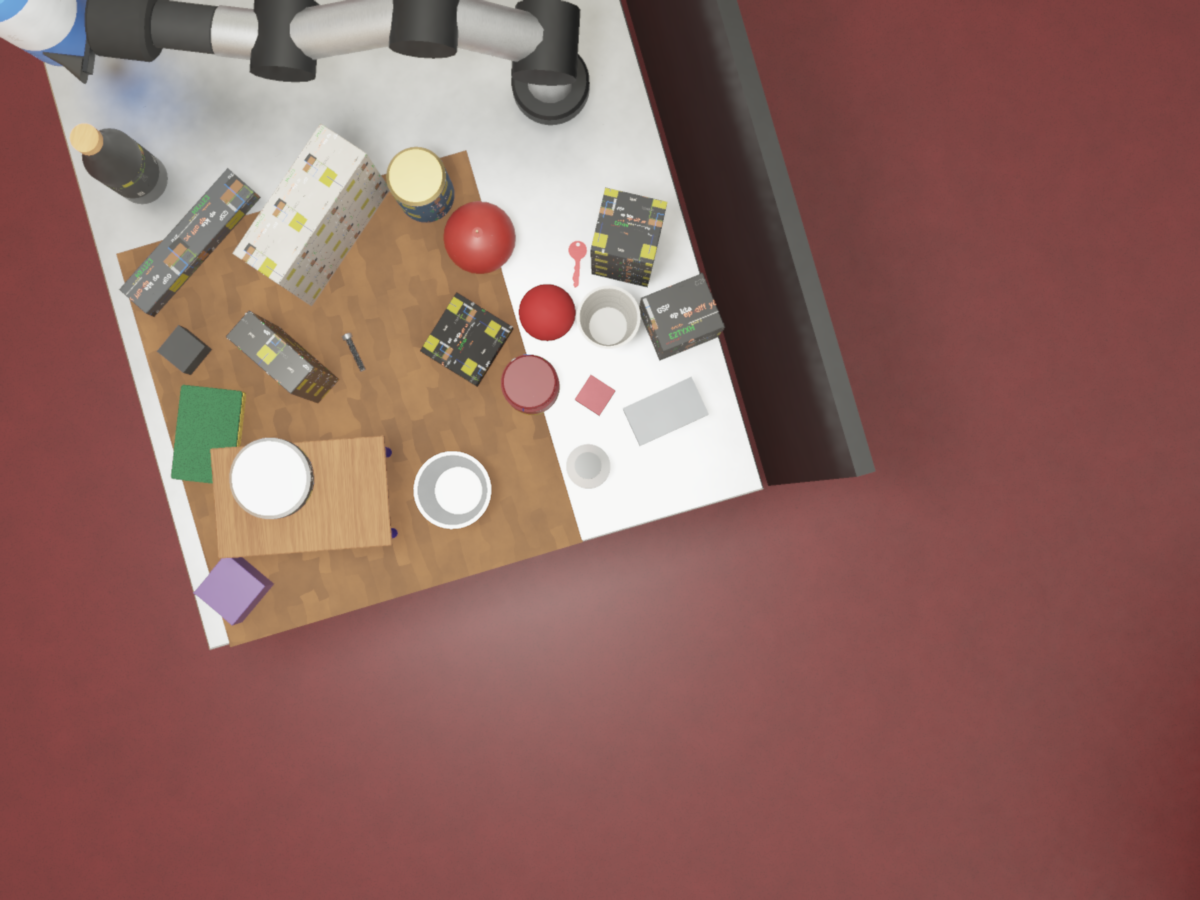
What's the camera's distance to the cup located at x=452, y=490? approx. 6.7 ft
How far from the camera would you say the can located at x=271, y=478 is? approx. 6.0 ft
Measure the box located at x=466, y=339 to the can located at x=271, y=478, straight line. approx. 1.0 ft
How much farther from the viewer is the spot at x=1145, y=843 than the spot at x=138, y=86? approx. 2.2 ft
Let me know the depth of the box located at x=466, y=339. approx. 6.6 ft
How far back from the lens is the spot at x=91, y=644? approx. 9.0 ft
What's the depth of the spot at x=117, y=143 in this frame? approx. 6.2 ft
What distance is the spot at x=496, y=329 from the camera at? approx. 6.6 ft
